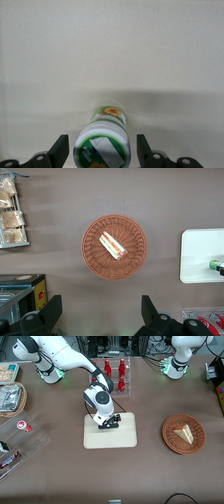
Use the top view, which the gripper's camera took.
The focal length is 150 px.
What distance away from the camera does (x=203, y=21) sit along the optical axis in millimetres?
193

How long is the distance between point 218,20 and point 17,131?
0.33m

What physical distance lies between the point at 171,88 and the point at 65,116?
0.16 m

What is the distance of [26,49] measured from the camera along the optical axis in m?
0.21

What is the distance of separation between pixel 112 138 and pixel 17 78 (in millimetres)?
173

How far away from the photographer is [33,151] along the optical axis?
232mm

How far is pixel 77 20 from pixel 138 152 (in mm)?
179

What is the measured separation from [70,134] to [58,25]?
159 millimetres

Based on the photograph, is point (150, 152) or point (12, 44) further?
point (12, 44)

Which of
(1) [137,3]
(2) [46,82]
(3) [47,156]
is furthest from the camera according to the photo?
(2) [46,82]

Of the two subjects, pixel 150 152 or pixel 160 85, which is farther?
pixel 160 85

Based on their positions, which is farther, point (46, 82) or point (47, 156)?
point (46, 82)

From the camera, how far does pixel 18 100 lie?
22.3 centimetres

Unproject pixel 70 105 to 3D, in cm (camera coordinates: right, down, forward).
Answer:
(-6.1, 3.2, 21.9)

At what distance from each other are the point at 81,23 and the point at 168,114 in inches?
6.91

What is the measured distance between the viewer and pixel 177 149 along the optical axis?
0.22 meters

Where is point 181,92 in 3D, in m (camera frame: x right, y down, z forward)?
(0.097, 0.012, 0.206)

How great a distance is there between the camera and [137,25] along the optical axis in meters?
0.20

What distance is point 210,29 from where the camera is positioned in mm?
194

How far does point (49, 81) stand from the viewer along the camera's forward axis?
0.22 metres

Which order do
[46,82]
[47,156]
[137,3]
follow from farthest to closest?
[46,82], [137,3], [47,156]

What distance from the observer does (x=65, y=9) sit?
0.20 m

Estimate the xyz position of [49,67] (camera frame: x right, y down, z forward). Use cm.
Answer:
(-9.0, -2.4, 21.4)
